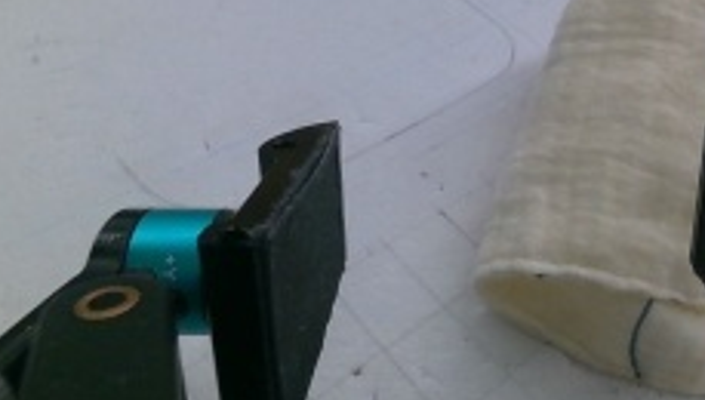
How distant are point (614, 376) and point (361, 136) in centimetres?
10.3

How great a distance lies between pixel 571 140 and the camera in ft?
0.537

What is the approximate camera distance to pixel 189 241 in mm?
81

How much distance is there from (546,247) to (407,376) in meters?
0.045

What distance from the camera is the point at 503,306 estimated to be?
17.0cm

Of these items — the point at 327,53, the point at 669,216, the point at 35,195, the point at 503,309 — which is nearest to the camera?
the point at 669,216

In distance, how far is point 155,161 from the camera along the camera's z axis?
0.675ft

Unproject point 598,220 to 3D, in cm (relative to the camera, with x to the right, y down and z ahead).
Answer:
(5.8, 0.5, 15.1)

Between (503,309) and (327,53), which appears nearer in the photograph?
(503,309)

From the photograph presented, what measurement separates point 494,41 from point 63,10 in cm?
15.9

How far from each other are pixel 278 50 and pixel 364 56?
31mm

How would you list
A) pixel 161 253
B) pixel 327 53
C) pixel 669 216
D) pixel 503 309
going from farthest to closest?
pixel 327 53 → pixel 503 309 → pixel 669 216 → pixel 161 253

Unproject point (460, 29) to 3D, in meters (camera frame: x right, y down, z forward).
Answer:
(0.042, -0.067, 0.255)

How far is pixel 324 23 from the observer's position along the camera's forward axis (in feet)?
0.835

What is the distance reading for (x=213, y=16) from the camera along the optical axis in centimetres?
25.5

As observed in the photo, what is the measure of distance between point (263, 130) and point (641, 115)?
4.51 inches

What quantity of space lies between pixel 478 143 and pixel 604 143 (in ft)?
0.193

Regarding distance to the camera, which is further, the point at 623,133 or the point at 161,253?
the point at 623,133

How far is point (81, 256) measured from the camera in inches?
7.22

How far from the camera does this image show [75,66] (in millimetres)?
234

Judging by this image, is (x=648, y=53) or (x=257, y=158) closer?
(x=648, y=53)

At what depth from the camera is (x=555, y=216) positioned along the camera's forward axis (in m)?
0.156

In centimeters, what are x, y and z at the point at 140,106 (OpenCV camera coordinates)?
(-6.6, -3.0, 22.2)
